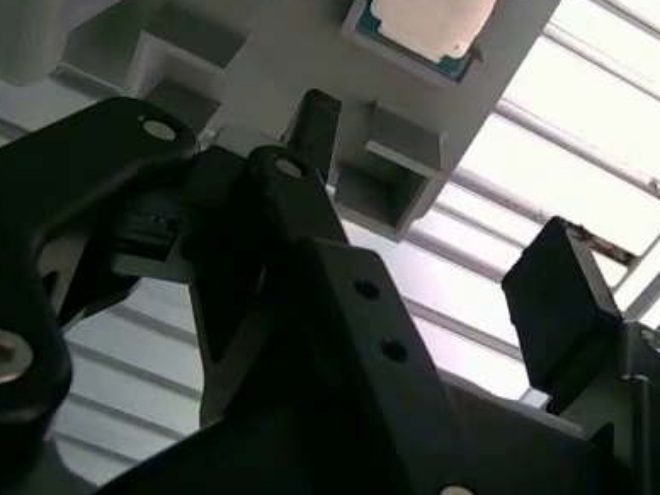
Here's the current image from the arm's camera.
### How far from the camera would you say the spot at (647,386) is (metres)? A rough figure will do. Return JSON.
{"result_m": 0.10}

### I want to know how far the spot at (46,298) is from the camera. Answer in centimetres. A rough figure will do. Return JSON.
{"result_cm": 7}

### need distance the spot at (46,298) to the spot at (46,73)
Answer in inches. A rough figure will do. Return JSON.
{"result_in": 4}

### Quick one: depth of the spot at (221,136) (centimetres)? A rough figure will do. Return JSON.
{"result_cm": 12}

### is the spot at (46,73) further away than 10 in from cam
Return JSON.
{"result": false}

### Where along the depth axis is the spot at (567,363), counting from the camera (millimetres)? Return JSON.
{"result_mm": 124}

